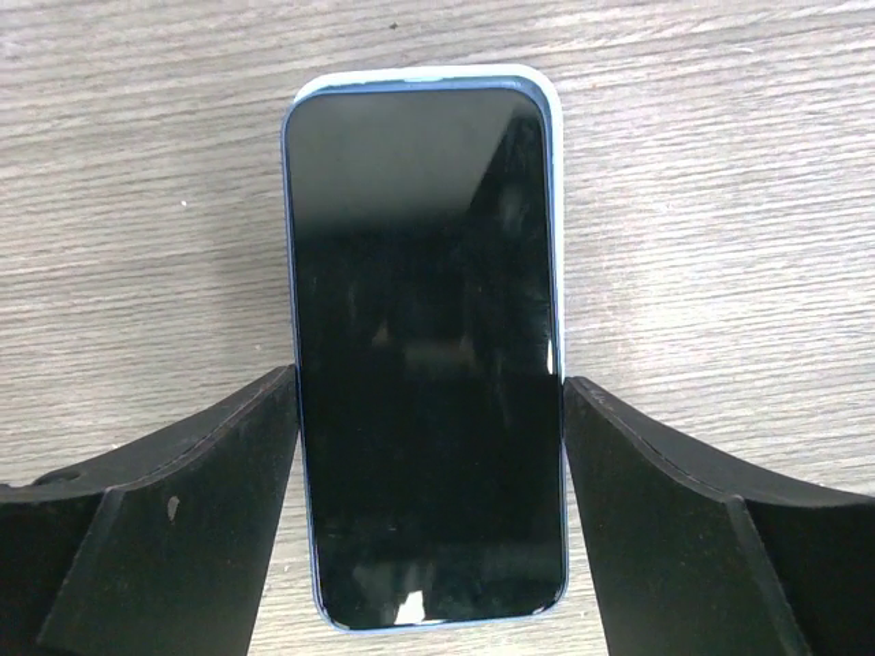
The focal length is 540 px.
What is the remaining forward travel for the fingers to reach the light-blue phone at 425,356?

6 millimeters

